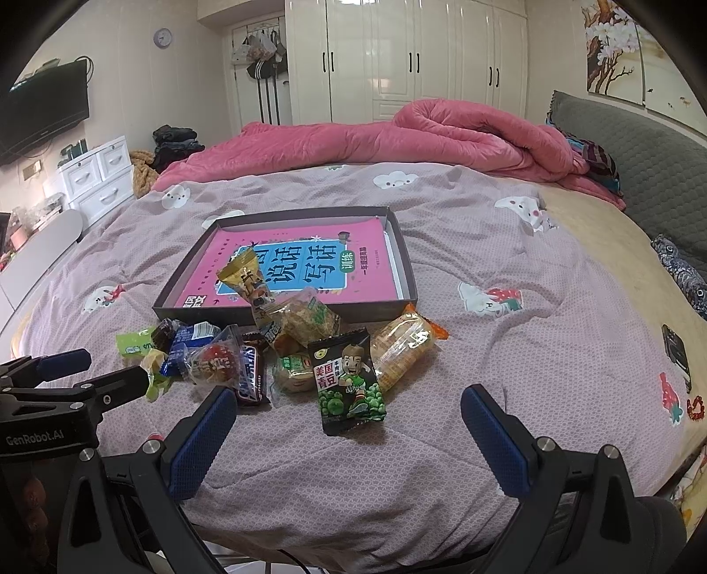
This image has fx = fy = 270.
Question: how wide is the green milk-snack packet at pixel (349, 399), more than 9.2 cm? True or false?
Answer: False.

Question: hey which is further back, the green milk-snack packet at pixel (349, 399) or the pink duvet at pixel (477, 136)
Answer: The pink duvet.

